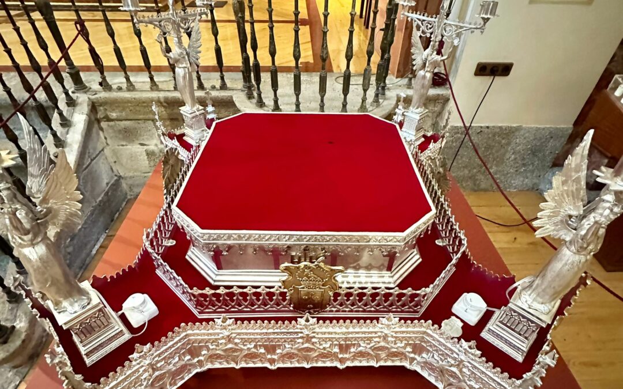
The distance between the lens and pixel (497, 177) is 2.317 m.
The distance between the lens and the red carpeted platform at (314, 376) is 1.105 m.
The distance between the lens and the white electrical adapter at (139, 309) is 1.074 m.
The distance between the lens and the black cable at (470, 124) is 2.098 m.
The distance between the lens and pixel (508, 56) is 1.873 m.
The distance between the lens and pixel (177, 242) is 1.262 m.
